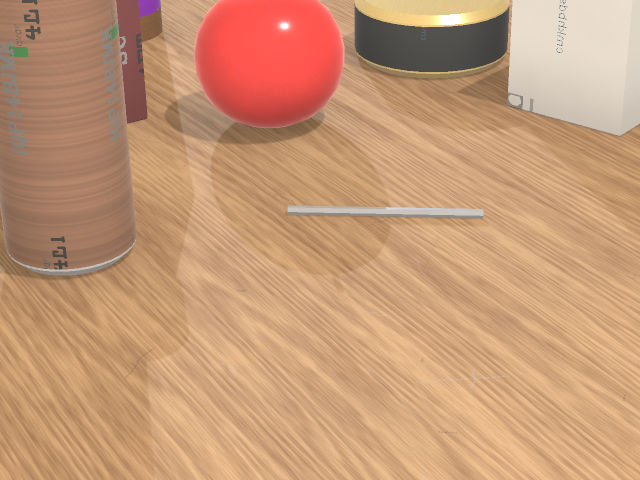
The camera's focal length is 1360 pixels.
Work out how far the can @ (x=431, y=36) is from the camera's viewpoint. No need to be exact. 716 millimeters
Work out how far the spot at (x=105, y=104) is from the camera's viewpoint. No need to be exact. 517 millimeters
Work out how far the spot at (x=102, y=233) is from the camera's viewpoint. No need to be exact. 536 millimeters
